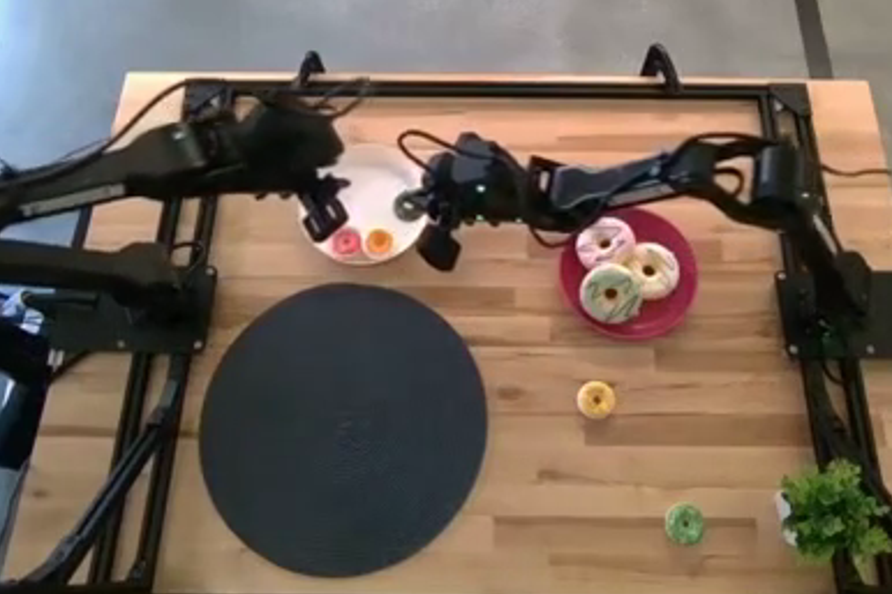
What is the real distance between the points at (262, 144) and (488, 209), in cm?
29.7
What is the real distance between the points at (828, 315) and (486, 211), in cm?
44.9
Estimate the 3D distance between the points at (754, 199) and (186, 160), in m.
0.577
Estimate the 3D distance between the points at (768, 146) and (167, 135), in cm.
62.0
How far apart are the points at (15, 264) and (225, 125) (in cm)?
25.7
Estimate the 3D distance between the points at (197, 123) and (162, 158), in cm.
6.4
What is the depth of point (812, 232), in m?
0.790
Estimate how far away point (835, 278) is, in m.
0.877
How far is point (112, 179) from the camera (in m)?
0.719
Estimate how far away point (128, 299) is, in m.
0.899
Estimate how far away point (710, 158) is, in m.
0.754
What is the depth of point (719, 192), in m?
0.747
